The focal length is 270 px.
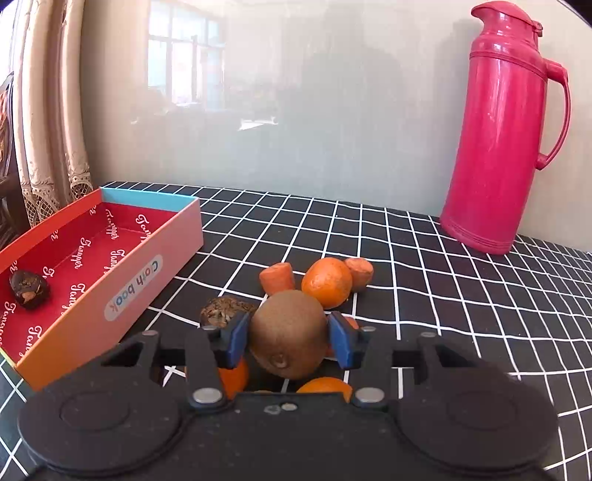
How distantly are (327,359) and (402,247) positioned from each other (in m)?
0.19

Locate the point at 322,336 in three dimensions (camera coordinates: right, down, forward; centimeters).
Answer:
(1.5, 4.0, 12.5)

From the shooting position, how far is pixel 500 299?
231 millimetres

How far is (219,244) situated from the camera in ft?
0.97

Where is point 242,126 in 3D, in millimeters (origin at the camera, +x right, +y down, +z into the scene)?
(-80, -212, 429)

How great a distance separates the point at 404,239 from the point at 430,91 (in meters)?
0.24

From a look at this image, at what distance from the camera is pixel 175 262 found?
0.787 ft

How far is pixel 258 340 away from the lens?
123mm

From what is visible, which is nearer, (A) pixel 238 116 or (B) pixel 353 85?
(B) pixel 353 85

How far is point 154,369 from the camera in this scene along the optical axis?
6.8 centimetres

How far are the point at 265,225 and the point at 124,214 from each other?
0.18 m

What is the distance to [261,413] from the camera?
0.05m

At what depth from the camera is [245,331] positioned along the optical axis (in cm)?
11.6

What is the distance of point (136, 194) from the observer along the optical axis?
0.918 ft

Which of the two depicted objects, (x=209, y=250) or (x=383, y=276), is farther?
(x=209, y=250)

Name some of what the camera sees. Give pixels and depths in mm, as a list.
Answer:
- brown kiwi [287, 333]: 119 mm
- rough brown fruit [224, 308]: 179 mm
- tall pink thermos [497, 148]: 257 mm
- red-lined cardboard box [121, 293]: 169 mm

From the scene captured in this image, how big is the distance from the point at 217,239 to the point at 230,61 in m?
0.31

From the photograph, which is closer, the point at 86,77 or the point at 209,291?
the point at 209,291
